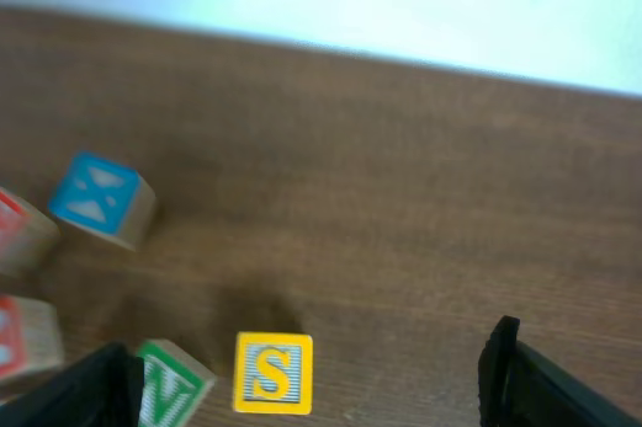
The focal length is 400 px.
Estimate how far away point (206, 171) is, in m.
0.220
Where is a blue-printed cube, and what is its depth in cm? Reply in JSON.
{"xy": [105, 198], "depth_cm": 18.0}
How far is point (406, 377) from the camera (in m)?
0.193
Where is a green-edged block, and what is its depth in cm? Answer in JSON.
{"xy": [179, 380], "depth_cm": 16.0}
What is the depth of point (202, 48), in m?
0.243
